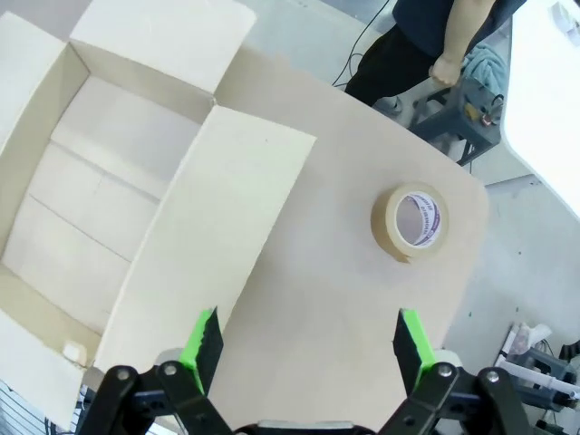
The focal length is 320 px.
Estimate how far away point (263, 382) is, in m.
0.44
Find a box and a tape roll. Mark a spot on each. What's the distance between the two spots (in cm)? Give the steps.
Box: pixel (143, 190), depth ≈ 42.4 cm
Tape roll: pixel (431, 215), depth ≈ 46.7 cm
Offset in the image plane ≈ 42.7 cm
Depth offset = 46.7 − 42.4 = 4.3 cm
Distance = √(offset in the image plane² + depth offset²) = √(42.7² + 4.3²) = 42.9 cm
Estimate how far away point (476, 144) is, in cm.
116.6
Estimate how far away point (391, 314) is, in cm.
47.9
